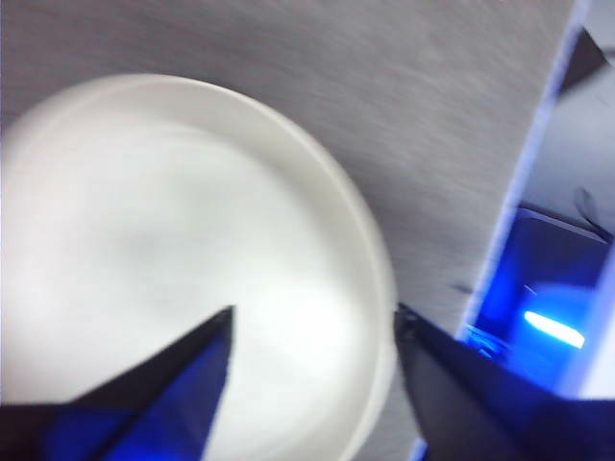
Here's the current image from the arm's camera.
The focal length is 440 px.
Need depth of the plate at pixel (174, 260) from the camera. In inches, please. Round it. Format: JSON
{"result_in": 8}
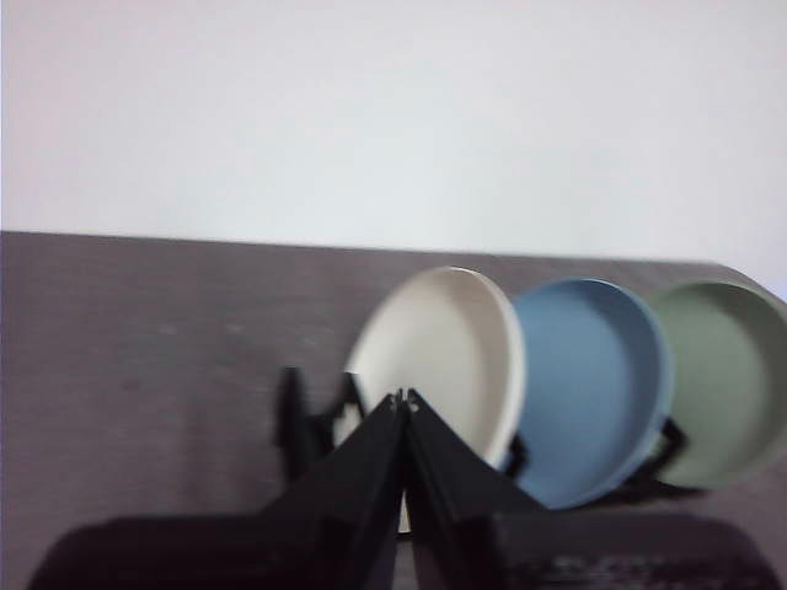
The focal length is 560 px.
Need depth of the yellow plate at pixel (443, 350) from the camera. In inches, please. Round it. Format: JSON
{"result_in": 18}
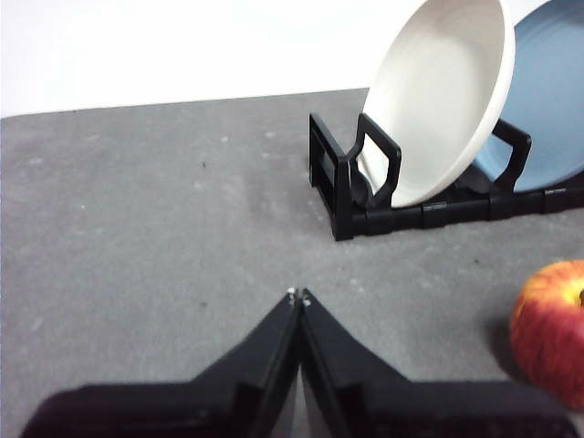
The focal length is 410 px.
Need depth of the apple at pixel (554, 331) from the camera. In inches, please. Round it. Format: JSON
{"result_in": 8}
